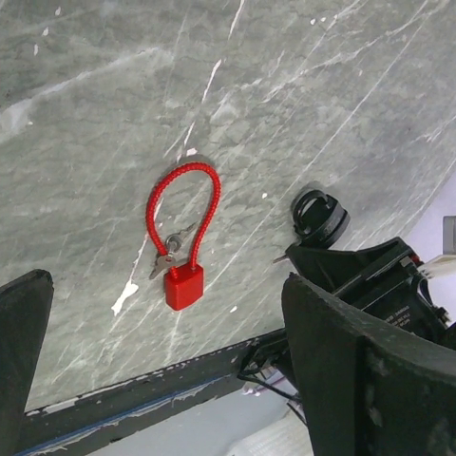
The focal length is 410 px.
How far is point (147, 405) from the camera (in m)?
0.485
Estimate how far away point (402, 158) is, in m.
0.506
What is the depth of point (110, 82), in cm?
21.8
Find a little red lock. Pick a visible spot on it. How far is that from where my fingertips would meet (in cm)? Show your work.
Where the fingertips would meet: pixel (165, 278), depth ~ 14.9 cm
Little red lock: pixel (184, 285), depth ~ 34.4 cm
Ahead = object depth - fingertip depth = 34.4 - 14.9 = 19.5 cm
Right of the fingertips ~ 0.8 cm
Down from the fingertips ~ 2.8 cm
Distance = sqrt(ahead**2 + right**2 + down**2) = sqrt(19.5**2 + 0.8**2 + 2.8**2) = 19.7 cm
